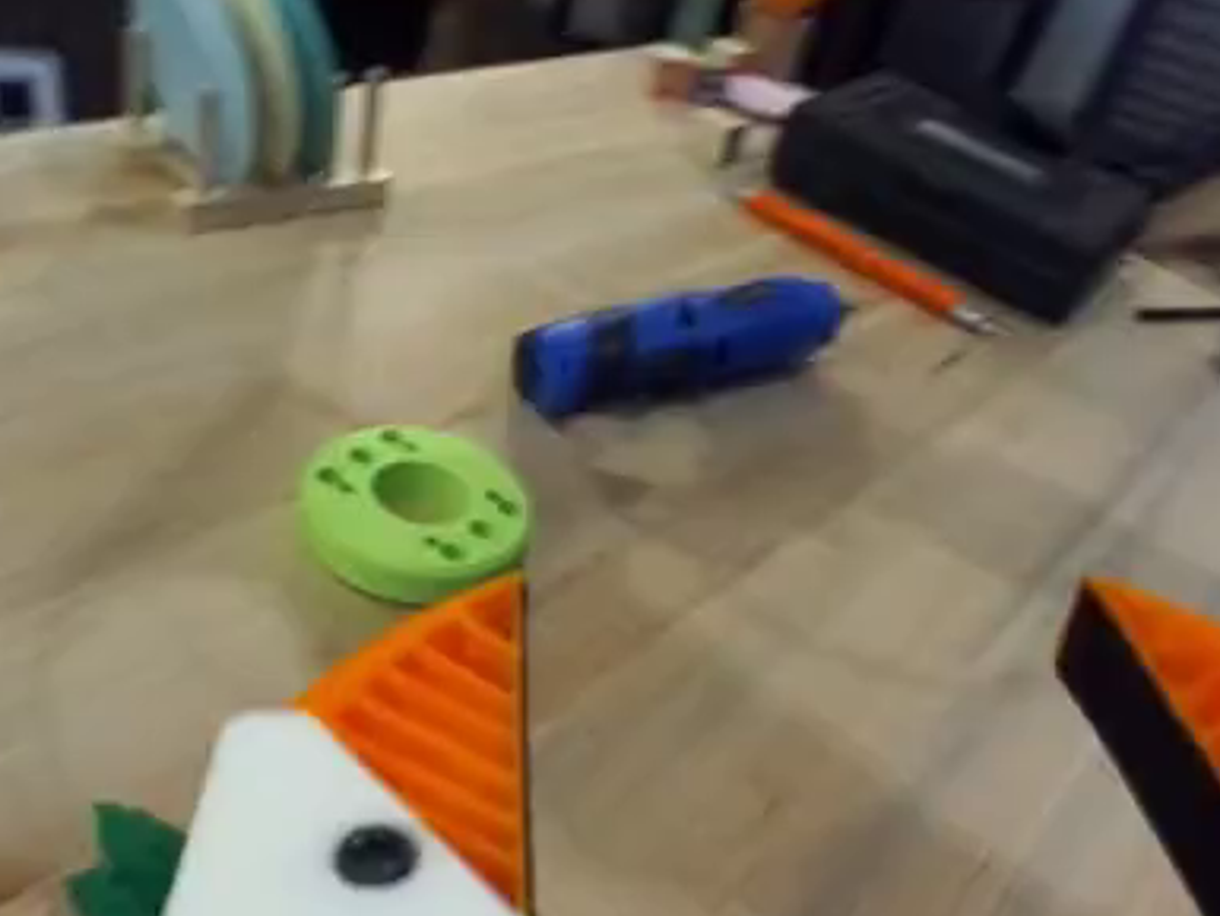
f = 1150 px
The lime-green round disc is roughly 85 millimeters across.
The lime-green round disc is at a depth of 458 millimeters.
